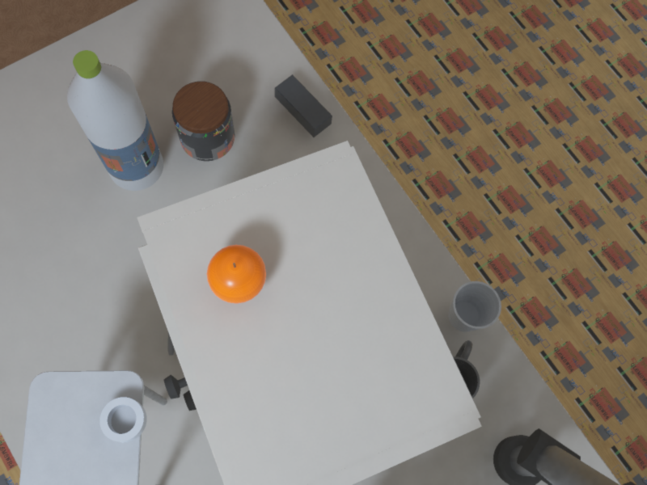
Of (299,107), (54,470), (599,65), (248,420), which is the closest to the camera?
(248,420)

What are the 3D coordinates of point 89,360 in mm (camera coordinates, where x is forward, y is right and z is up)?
(1068, -346, -175)

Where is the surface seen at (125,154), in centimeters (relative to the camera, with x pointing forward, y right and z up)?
(102.8, -28.1, 12.5)

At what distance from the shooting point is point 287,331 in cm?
75.1

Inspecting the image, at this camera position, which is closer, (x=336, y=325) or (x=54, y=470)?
(x=336, y=325)

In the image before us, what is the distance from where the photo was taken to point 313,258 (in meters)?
0.776

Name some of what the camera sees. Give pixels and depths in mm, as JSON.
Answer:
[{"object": "jar", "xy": [203, 120], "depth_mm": 1073}, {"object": "block", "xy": [302, 106], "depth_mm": 1177}, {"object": "bottle", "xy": [114, 122], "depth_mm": 938}]

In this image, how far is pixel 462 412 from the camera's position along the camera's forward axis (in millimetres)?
735

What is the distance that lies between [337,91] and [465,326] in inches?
50.88

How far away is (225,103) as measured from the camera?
3.557ft

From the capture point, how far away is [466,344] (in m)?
1.030

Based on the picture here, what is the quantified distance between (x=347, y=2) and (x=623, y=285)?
47.27 inches

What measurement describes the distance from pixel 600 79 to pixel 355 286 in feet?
5.865

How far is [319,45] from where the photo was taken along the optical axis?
2.238 m

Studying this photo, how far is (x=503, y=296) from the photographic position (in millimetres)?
2023

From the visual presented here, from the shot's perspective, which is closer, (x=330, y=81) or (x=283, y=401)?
(x=283, y=401)

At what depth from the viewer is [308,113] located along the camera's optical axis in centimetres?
117.4

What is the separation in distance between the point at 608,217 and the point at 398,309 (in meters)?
1.551
